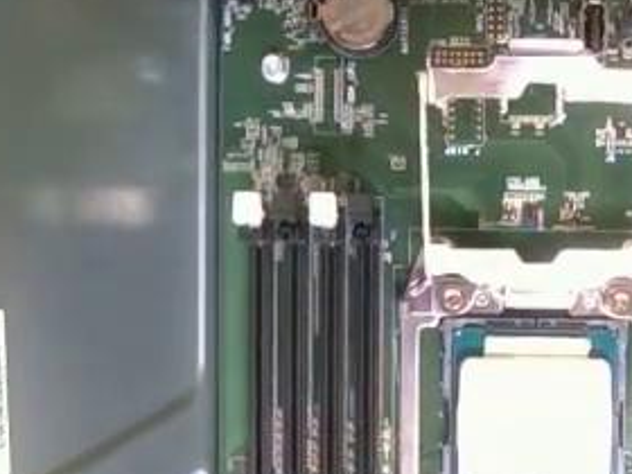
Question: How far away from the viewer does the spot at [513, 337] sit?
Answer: 24.0 cm

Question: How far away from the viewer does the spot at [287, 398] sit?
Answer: 25.7 cm

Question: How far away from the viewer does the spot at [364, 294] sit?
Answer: 25.1 cm

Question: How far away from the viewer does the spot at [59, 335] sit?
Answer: 18.0 cm

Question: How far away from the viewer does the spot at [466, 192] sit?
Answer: 24.7 cm

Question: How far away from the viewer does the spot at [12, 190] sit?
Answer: 16.2 cm

